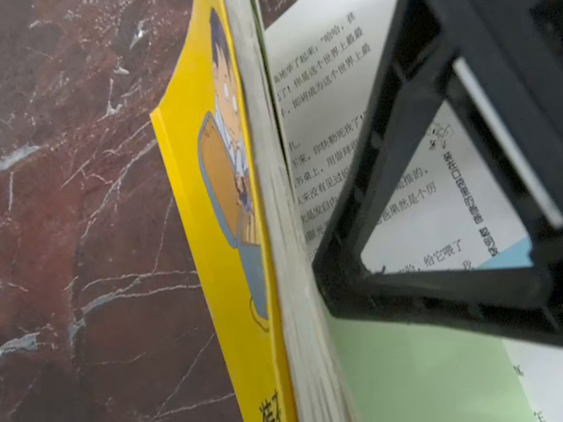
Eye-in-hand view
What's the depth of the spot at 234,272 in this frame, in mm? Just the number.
228
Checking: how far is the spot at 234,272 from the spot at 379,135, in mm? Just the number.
148
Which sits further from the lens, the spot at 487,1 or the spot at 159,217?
spot at 159,217
